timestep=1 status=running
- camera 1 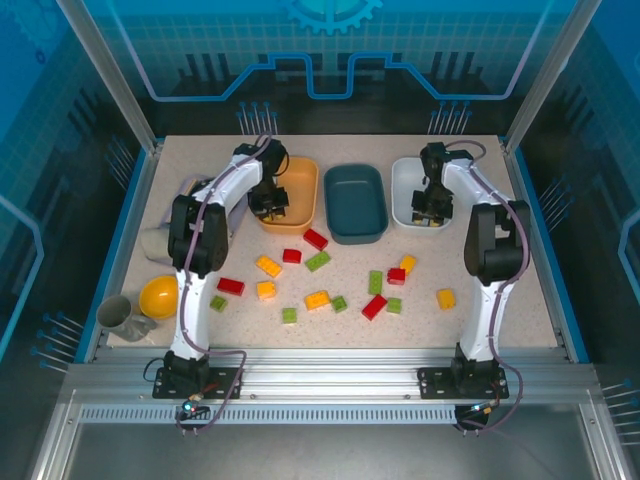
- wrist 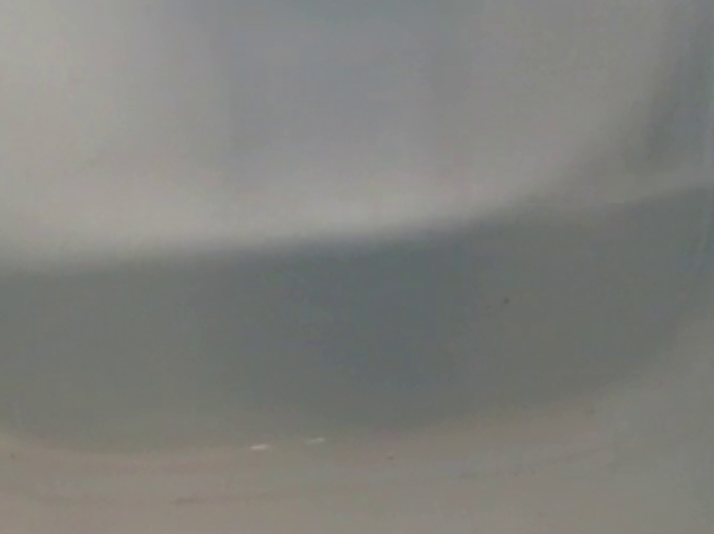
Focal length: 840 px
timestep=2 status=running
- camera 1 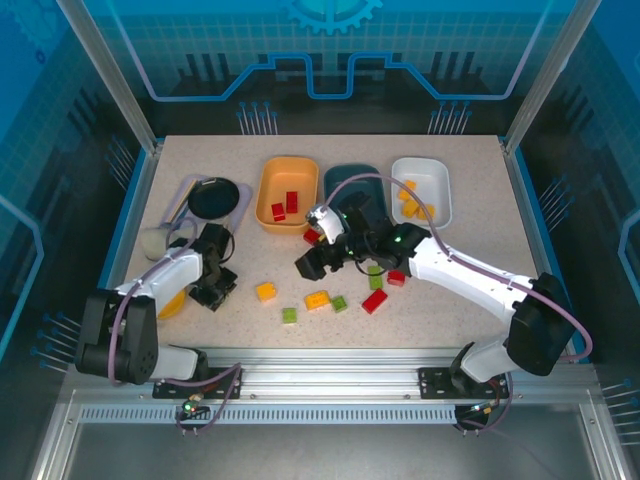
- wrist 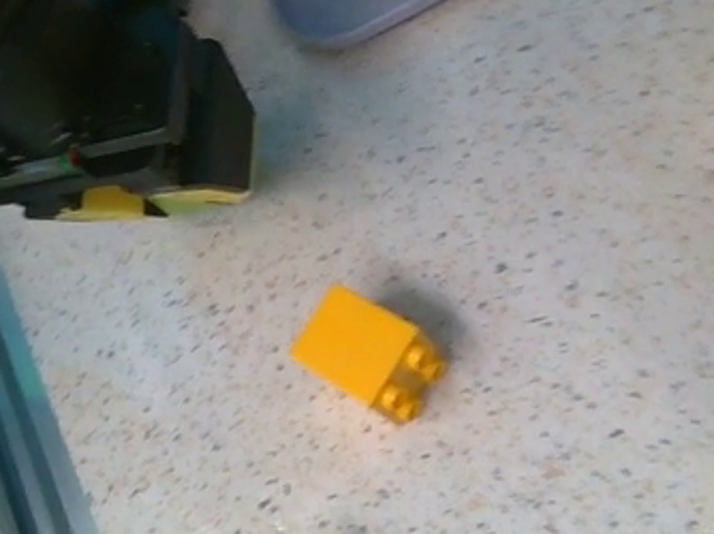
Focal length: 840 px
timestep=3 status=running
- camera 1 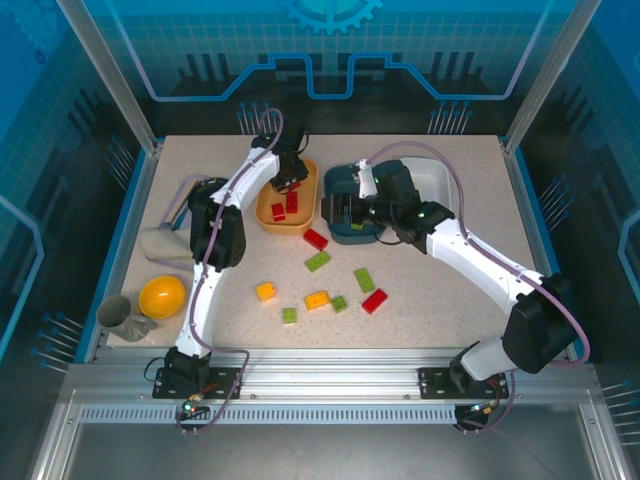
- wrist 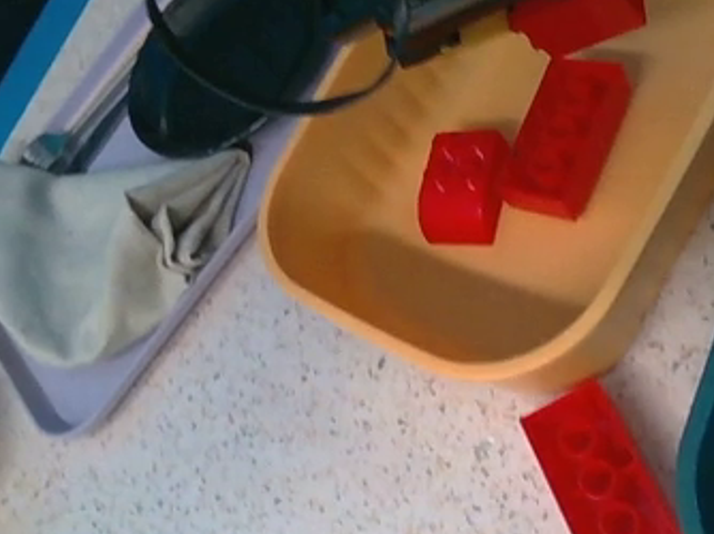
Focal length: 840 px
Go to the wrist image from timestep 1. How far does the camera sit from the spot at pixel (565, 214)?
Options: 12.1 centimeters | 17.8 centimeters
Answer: 12.1 centimeters
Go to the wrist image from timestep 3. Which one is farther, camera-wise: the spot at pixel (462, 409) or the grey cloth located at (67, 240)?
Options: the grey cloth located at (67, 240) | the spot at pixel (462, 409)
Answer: the grey cloth located at (67, 240)
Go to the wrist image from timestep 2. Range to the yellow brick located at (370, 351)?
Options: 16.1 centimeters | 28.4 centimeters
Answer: 28.4 centimeters
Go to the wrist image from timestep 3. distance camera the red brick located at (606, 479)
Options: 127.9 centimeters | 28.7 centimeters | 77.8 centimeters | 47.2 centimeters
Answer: 28.7 centimeters
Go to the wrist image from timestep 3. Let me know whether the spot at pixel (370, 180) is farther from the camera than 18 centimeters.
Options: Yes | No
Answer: Yes
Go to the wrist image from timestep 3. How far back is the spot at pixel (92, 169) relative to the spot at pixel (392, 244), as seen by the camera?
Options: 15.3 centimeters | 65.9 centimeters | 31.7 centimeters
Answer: 15.3 centimeters
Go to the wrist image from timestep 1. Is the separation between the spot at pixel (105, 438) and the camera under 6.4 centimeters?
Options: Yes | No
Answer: No
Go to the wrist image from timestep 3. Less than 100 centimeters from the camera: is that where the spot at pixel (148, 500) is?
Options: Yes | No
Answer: Yes
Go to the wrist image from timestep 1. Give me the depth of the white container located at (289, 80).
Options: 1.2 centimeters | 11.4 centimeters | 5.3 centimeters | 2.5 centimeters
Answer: 11.4 centimeters
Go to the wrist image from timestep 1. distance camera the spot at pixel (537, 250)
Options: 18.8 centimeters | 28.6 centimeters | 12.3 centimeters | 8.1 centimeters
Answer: 12.3 centimeters
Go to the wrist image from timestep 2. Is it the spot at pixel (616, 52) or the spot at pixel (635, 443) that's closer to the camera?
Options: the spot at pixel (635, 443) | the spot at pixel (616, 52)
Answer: the spot at pixel (635, 443)
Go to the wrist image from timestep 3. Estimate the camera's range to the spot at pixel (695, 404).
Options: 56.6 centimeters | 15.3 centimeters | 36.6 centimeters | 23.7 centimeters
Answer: 23.7 centimeters
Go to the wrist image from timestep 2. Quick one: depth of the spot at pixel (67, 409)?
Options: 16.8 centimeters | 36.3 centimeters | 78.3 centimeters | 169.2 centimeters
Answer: 36.3 centimeters
